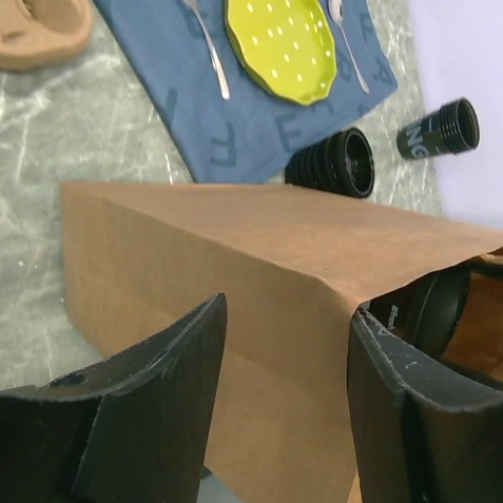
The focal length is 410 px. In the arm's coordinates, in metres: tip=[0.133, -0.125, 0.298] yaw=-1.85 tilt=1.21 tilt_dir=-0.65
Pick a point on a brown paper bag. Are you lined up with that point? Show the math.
Brown paper bag: pixel (294, 255)
Going straight down, the gripper lands at: (282, 304)
Offset right in the picture: about 0.015 m
Offset up in the picture: about 0.021 m
Picture right, in the arm's axes = (cos(yaw), sin(yaw)) = (cos(-1.85), sin(-1.85)) = (-0.276, -0.961)
Picture up, in the arm's axes = (-sin(yaw), cos(yaw)) = (0.961, -0.276)
Move = offset right * picture right + offset up * picture up = 0.015 * (-0.276, -0.961) + 0.021 * (0.961, -0.276) = (0.016, -0.020) m
Goal = tip + move = (0.133, -0.125) + (0.016, -0.020) = (0.149, -0.145) m
Distance to move = sqrt(0.016^2 + (-0.020)^2) = 0.026 m
Lined up (within 0.02 m)? 0.026 >= 0.02, so no
